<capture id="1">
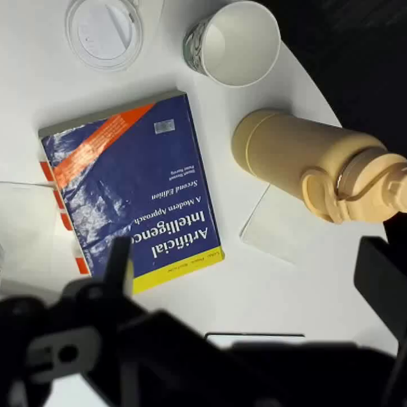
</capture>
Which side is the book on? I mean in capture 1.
Left
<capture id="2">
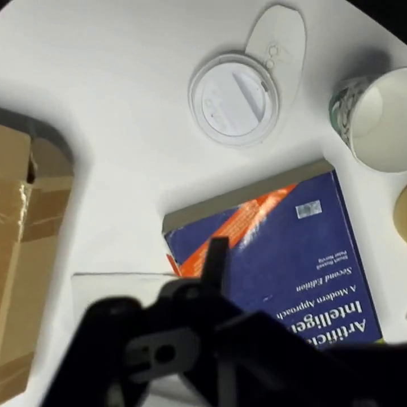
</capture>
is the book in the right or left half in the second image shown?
Right
